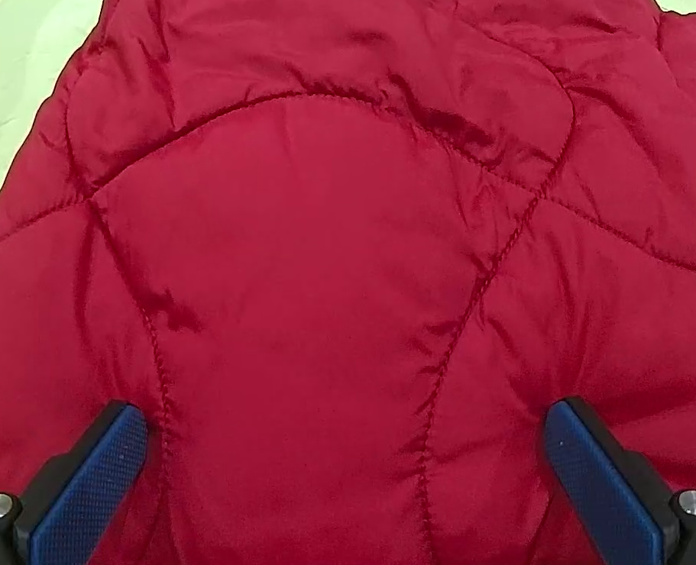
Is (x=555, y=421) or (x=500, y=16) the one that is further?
(x=500, y=16)

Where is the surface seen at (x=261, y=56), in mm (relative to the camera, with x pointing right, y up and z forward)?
(-30, 79, 149)

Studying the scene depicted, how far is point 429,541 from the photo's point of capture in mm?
86

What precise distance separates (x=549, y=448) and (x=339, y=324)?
0.06 m

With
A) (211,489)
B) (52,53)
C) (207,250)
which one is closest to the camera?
(211,489)

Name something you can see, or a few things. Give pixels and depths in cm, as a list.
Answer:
- red quilted padded garment (368, 241): 11.3 cm

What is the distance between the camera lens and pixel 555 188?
0.12 metres

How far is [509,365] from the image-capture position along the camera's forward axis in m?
0.10

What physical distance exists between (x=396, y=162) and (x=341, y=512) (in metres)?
0.09

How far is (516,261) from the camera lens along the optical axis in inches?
4.42

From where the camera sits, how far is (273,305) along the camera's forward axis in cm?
10.5

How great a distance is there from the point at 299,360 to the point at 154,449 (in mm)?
41

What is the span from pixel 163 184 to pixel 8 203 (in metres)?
0.07

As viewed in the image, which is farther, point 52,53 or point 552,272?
point 52,53

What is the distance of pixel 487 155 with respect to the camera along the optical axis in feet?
0.43

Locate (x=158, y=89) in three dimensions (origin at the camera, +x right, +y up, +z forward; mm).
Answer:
(-65, 66, 144)

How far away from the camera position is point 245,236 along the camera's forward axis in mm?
114

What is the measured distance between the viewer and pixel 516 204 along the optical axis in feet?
0.40
